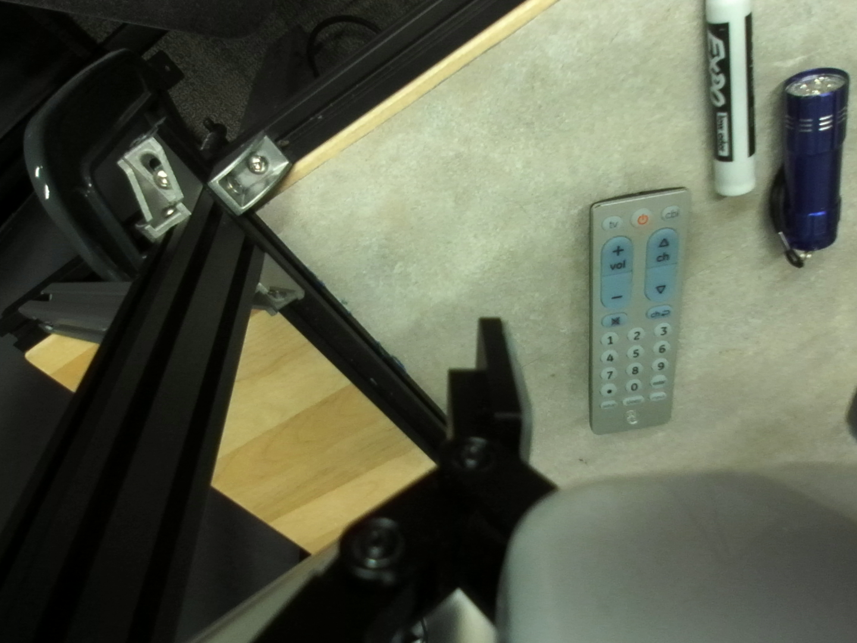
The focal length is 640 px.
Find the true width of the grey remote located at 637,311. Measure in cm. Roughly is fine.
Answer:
5 centimetres
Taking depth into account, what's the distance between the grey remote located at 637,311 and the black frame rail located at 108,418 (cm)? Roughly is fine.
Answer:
26 centimetres
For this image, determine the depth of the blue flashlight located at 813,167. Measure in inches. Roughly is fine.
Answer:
12 inches
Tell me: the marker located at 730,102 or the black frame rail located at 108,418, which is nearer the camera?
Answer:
the black frame rail
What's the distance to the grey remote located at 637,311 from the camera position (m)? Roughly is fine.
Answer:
0.33 metres
